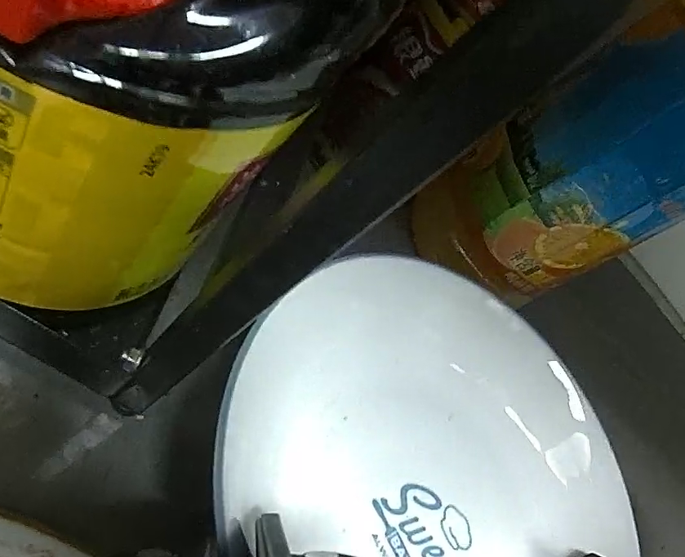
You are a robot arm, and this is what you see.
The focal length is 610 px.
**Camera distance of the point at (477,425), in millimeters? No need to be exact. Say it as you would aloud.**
Two hundred thirty-nine millimetres

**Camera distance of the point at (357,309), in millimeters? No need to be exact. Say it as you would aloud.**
Two hundred ten millimetres

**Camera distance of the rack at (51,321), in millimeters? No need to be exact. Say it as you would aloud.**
One hundred forty-seven millimetres

